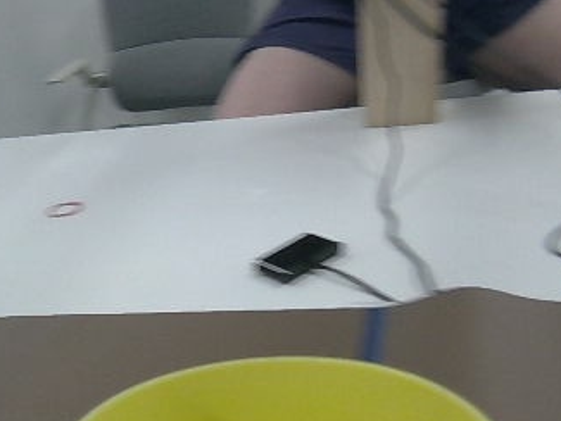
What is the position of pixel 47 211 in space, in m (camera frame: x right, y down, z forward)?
(-0.243, 0.001, 0.823)

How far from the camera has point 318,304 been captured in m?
0.575

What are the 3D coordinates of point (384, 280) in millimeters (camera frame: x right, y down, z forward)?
(78, 53, 609)

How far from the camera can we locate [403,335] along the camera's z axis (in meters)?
0.428

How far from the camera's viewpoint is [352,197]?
784mm

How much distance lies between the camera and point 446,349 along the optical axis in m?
0.409

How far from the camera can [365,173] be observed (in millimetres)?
831

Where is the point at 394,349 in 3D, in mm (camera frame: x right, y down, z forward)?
(58, 72, 414)

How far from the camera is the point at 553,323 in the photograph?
42.2cm

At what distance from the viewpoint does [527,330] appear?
0.419 meters

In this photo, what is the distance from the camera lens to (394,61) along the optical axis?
2.943ft

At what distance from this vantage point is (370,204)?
0.767m
